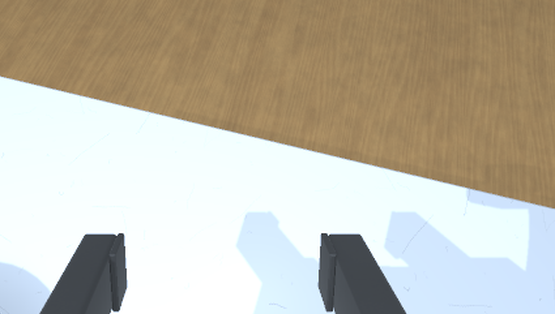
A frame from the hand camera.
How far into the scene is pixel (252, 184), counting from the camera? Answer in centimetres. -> 33.1 centimetres.
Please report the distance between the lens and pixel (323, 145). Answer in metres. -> 1.326 metres.
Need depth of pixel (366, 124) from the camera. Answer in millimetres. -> 1371 millimetres.
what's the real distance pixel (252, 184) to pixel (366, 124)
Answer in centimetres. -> 107.5 centimetres.
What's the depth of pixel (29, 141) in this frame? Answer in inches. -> 13.0 inches.
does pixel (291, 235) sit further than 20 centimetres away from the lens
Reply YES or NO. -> YES.
